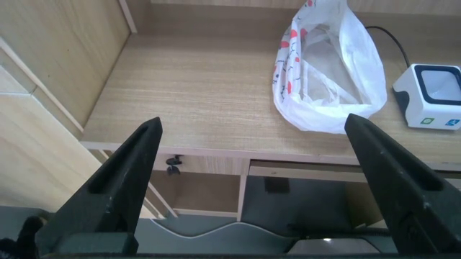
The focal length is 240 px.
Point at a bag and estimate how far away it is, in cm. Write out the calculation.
Pixel: (328, 80)
Endpoints: (274, 66), (382, 66)
Apparent size = 382 − 274 = 108 px
Real size ≈ 20.6 cm
Distance = focal length × real size ÷ apparent size = 240 × 20.6 ÷ 108 = 45.8 cm
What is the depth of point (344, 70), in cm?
51.7
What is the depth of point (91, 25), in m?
0.449
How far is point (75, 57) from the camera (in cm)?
41.5
